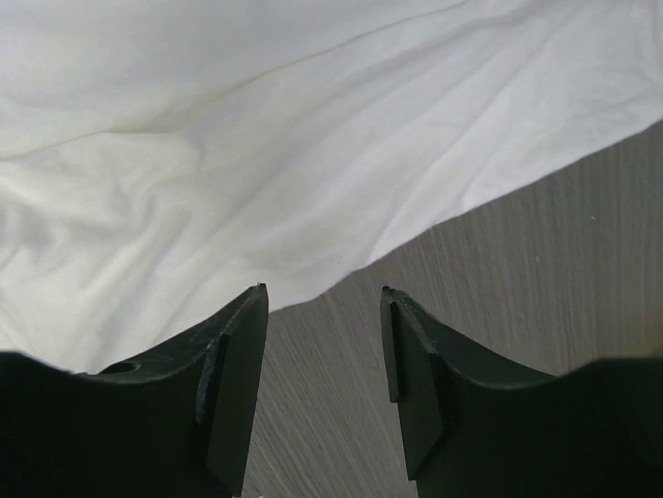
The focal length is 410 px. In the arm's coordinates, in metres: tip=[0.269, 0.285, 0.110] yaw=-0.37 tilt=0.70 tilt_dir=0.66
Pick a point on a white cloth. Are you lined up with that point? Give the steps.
White cloth: pixel (201, 149)
Where the gripper would land if lowered vertically: (268, 241)
Error right in the picture ≈ -0.030 m
Error up in the picture ≈ 0.050 m
Picture right, in the arm's axes = (cos(yaw), sin(yaw)) = (cos(-0.37), sin(-0.37)) = (0.932, -0.362)
Picture up, in the arm's axes = (-sin(yaw), cos(yaw)) = (0.362, 0.932)
Move = error right × picture right + error up × picture up = -0.030 × (0.932, -0.362) + 0.050 × (0.362, 0.932) = (-0.010, 0.057) m
Goal = tip + move = (0.269, 0.285) + (-0.010, 0.057) = (0.259, 0.342) m
Distance to move = √((-0.010)² + 0.057²) = 0.058 m
Lined up (within 0.02 m)? 0.058 ≥ 0.02, so no
